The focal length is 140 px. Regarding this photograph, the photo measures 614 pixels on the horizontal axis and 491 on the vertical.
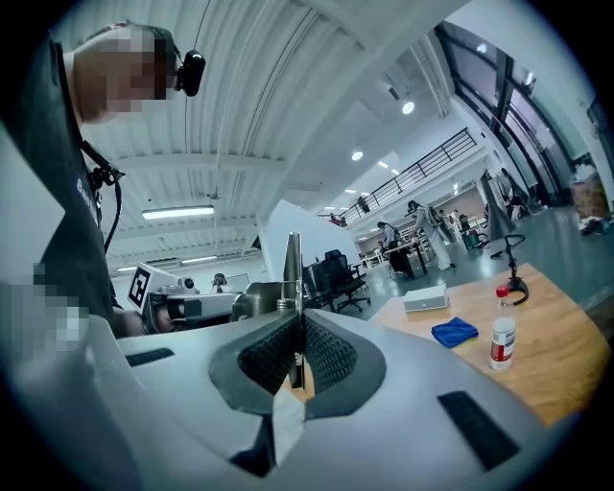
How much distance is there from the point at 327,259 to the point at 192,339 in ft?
9.329

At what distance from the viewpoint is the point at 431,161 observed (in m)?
3.804

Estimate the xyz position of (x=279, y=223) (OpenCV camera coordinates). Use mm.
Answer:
(-676, -457, 3675)

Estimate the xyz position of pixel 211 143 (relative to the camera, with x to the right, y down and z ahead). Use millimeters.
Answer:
(-1146, -1196, 1375)

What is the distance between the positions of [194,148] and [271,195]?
149.8cm

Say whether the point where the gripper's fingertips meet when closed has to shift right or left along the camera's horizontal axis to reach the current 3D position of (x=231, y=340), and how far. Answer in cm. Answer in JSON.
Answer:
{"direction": "left", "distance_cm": 2.9}

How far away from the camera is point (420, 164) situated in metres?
4.135

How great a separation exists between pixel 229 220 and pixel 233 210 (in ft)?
1.266

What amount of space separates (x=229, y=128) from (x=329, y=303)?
2486mm

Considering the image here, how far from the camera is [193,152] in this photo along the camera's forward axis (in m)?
1.374

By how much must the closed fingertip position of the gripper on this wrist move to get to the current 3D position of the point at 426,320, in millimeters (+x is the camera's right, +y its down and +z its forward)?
(591, 331, 422)

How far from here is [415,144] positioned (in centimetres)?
400.0

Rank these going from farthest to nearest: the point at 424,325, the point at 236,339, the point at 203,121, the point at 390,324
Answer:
the point at 203,121, the point at 390,324, the point at 424,325, the point at 236,339

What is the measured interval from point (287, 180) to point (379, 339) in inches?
97.71

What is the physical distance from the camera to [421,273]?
2.619 meters

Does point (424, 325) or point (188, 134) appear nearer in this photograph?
point (424, 325)

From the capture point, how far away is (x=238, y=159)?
5.585ft

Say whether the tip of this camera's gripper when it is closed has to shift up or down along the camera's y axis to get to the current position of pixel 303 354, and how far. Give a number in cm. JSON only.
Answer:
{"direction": "down", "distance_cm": 3.4}

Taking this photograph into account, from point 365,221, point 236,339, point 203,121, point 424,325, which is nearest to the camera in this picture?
point 236,339

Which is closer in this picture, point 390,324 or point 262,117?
point 390,324

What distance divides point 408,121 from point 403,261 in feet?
15.590

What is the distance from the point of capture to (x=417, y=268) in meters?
3.061

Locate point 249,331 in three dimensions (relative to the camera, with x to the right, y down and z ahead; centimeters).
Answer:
(-3.0, 4.8, 6.8)

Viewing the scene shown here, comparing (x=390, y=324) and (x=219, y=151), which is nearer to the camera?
(x=390, y=324)

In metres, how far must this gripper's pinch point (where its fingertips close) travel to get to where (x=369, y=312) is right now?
2.422

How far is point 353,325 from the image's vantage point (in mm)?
76

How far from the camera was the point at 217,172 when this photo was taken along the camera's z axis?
5.142ft
